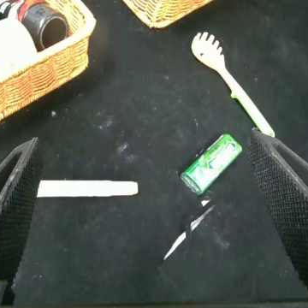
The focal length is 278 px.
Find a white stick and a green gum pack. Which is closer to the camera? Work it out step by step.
White stick: at (86, 189), depth ≈ 28.6 cm
Green gum pack: at (211, 162), depth ≈ 31.8 cm
Compare the depths: 28.6 < 31.8
Closer to the camera: white stick
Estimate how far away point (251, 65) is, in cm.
41.1
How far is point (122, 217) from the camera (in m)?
0.29
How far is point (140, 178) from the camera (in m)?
0.31
